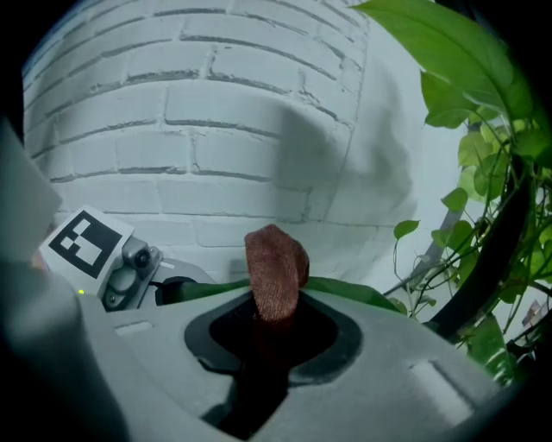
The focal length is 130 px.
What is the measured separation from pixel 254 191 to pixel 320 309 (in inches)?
6.81

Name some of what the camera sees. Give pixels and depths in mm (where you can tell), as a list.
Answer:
- broad green leaf [353, 291]
- rust-brown cloth [276, 263]: 89 mm

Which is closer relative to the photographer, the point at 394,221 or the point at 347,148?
the point at 347,148

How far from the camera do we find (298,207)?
234 mm

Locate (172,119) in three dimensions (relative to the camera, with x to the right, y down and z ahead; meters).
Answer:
(-0.132, -0.129, 0.112)

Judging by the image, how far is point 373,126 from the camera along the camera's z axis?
189mm

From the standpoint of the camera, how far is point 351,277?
1.584 feet

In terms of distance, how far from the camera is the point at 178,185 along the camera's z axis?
155mm

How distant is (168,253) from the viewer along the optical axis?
0.198 m

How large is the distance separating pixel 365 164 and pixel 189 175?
317 mm

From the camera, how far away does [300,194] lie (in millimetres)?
222

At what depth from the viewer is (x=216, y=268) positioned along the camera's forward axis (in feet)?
0.811

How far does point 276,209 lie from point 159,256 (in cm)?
17.8

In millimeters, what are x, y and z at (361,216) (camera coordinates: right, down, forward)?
(216, -14, 300)

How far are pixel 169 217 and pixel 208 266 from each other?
0.402 ft

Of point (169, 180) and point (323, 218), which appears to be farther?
point (323, 218)

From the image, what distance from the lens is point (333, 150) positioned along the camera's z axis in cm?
19.6

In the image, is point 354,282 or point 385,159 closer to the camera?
point 385,159
